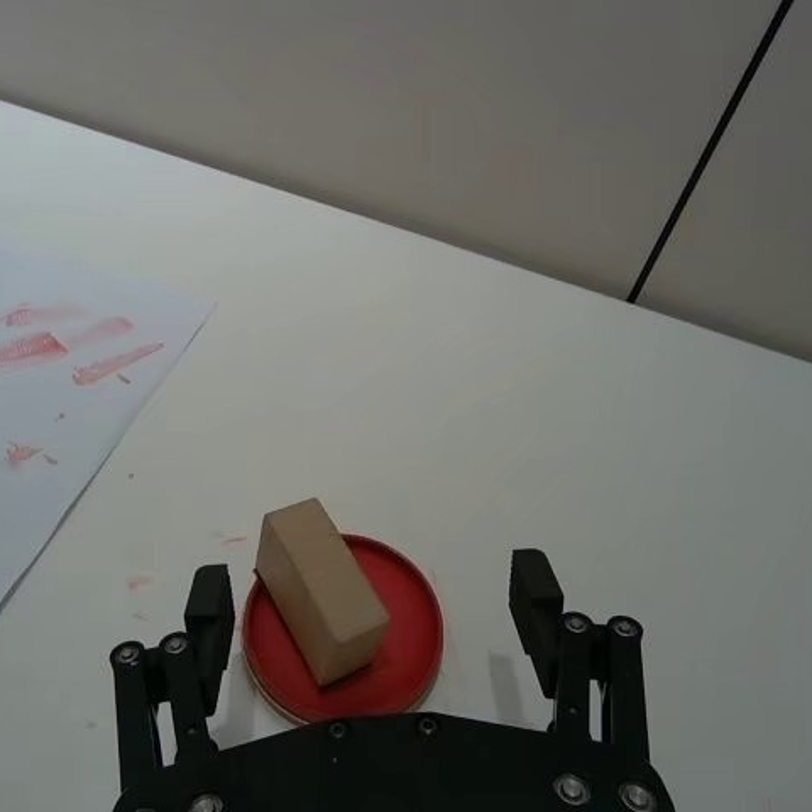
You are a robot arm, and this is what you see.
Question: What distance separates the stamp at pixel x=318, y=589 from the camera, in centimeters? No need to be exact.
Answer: 20 centimeters.

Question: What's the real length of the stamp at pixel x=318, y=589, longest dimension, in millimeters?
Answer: 55 millimeters.

